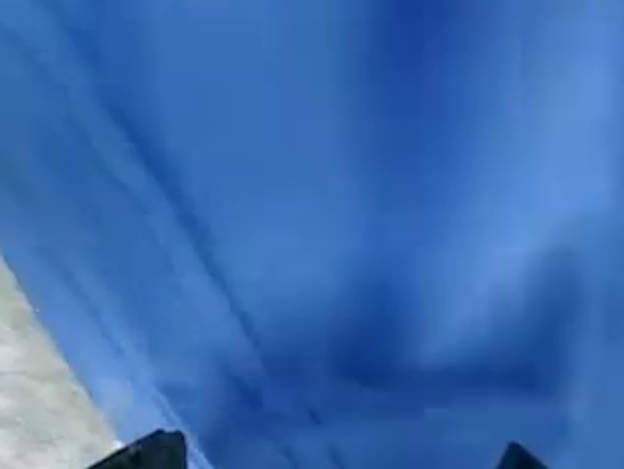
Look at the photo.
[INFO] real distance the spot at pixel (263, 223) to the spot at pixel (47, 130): 4 cm
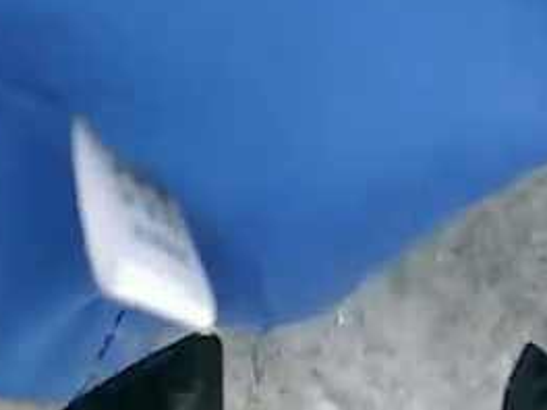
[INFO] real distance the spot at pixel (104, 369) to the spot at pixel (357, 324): 5 cm
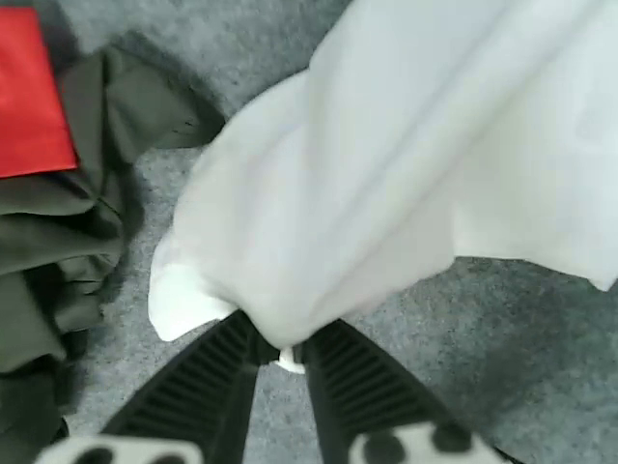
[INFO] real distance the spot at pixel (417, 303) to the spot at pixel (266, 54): 14 cm
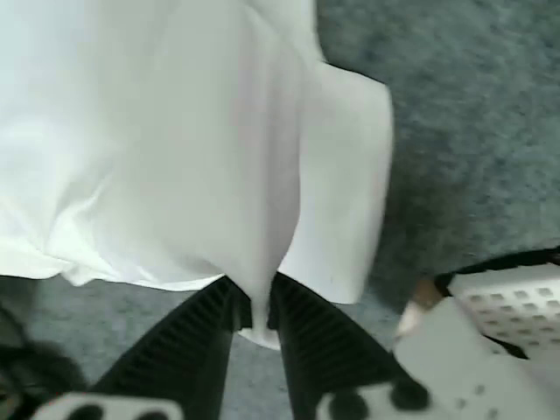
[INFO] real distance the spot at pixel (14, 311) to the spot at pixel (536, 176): 28 cm
